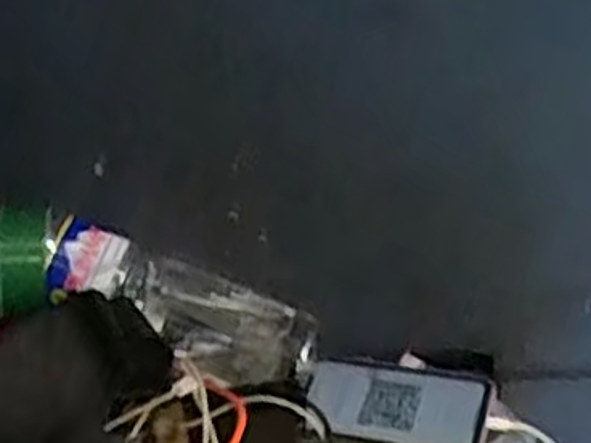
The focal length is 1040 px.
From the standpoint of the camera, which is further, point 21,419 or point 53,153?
point 53,153

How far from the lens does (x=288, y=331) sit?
813 mm

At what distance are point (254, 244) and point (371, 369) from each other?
0.137 m

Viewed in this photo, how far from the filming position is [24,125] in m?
0.785

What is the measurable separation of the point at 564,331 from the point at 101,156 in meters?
0.384

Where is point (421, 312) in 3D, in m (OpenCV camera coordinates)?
(0.102, 0.073, 0.844)

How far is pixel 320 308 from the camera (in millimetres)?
872

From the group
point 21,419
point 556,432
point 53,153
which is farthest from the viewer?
point 556,432

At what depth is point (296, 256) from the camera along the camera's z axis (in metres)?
0.827

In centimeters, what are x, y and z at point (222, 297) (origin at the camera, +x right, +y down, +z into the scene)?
(-5.8, 6.0, 82.8)

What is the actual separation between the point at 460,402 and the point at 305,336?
0.422 ft

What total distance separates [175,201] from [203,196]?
0.083 feet

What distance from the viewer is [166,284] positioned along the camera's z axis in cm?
82.6

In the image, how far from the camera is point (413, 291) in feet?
2.718

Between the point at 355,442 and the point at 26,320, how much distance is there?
25.7 centimetres

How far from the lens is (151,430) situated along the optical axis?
2.478 ft

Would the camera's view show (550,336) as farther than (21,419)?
Yes

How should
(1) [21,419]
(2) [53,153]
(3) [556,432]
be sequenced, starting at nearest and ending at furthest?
(1) [21,419], (2) [53,153], (3) [556,432]

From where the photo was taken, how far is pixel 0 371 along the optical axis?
0.733m

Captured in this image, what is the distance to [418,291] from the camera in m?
0.827

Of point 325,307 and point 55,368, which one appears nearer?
point 55,368

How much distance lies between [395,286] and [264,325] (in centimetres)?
10.9

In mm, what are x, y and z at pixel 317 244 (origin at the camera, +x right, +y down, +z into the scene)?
(17, 18, 813)
